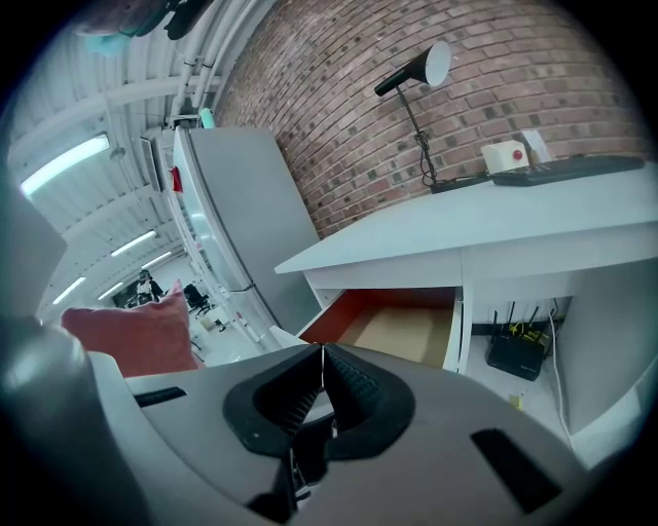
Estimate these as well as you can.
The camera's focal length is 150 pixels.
The distance between the camera and pixel (202, 219) comes out to 54.3 centimeters.
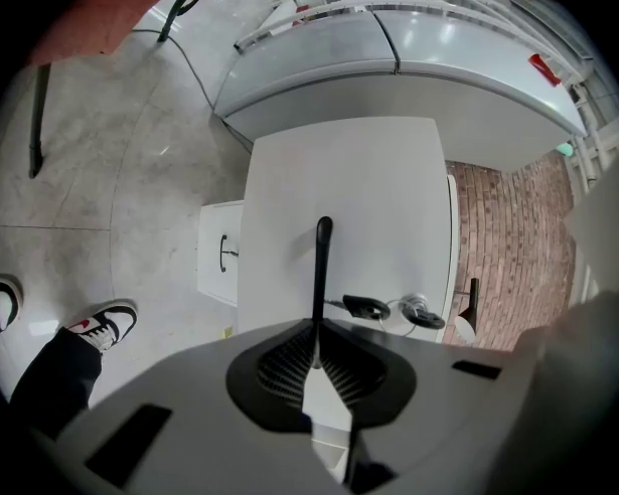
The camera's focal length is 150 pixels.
The distance between the camera and pixel (376, 115) comes out to 40.7 centimeters.
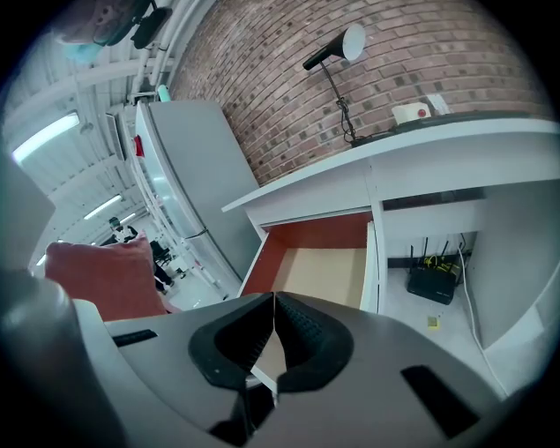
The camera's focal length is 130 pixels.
The distance between the camera and pixel (249, 128) comes out to 77.3 centimeters.
